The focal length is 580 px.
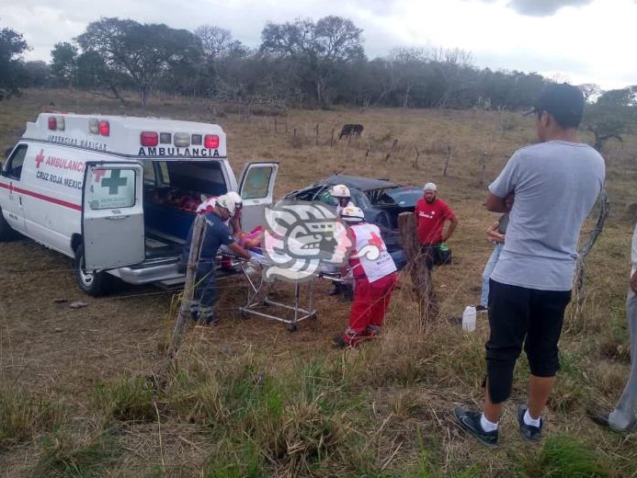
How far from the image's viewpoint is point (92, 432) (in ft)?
9.24

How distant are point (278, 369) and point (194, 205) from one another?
4.19 metres

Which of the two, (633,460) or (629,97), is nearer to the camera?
(633,460)

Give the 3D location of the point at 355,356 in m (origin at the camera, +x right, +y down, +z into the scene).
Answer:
(0.24, 0.76, 3.76)

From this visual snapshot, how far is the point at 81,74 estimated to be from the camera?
33.3 metres

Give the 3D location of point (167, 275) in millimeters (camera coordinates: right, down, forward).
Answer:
(-1551, 374, 5979)

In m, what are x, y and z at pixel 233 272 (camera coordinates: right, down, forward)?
(-0.97, 0.38, 6.58)

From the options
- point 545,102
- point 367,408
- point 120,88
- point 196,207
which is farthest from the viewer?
point 120,88

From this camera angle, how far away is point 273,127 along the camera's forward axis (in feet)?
92.2

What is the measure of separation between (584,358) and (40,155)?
254 inches

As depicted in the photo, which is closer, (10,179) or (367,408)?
(367,408)

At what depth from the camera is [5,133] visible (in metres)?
19.9

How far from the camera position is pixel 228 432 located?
2.82 m

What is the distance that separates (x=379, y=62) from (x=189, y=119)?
26799mm

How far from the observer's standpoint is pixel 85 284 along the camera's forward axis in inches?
257

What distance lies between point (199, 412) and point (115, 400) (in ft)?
1.50

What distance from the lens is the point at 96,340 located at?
5282 millimetres

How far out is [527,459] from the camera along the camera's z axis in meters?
2.63

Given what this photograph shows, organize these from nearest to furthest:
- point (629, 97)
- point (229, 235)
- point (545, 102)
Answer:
1. point (545, 102)
2. point (229, 235)
3. point (629, 97)

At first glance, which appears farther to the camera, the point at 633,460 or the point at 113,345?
the point at 113,345

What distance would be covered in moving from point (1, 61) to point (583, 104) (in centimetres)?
2449

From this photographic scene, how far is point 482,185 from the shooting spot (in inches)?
637

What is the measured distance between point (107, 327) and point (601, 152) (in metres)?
20.4
